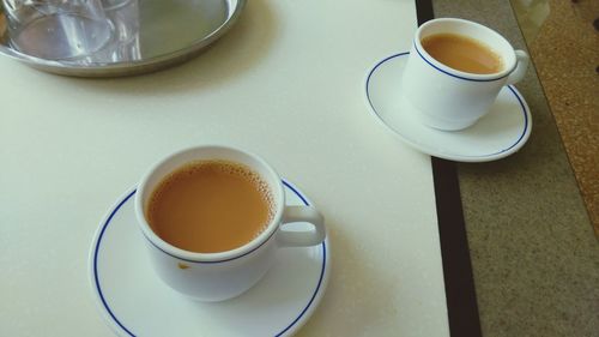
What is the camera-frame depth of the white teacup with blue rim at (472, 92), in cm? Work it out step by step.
Edge pixels: (403, 72), (525, 72)
Real size parallel to the image plane ≈ 14.1 cm
Size in pixels = 525 - 403 = 122 px
Focal length ≈ 490 px
Depth = focal length × real size / size in pixels = 490 × 14.1 / 122 = 56.6 cm
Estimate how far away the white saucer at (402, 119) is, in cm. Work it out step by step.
Edge pixels: (364, 84), (530, 136)
Real size parallel to the image plane ≈ 21.3 cm
Size in pixels = √((530 - 364)² + (136 - 84)²) = 174 px
Depth = focal length × real size / size in pixels = 490 × 21.3 / 174 = 60.0 cm
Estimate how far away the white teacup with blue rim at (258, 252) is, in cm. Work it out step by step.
Edge pixels: (150, 259), (280, 177)
Real size parallel to the image plane ≈ 11.8 cm
Size in pixels = √((280 - 150)² + (259 - 177)²) = 154 px
Depth = focal length × real size / size in pixels = 490 × 11.8 / 154 = 37.5 cm
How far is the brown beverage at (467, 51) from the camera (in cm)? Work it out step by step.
Edge pixels: (421, 39), (503, 67)
Real size parallel to the image plane ≈ 10.6 cm
Size in pixels = √((503 - 421)² + (67 - 39)²) = 87 px
Depth = focal length × real size / size in pixels = 490 × 10.6 / 87 = 59.7 cm
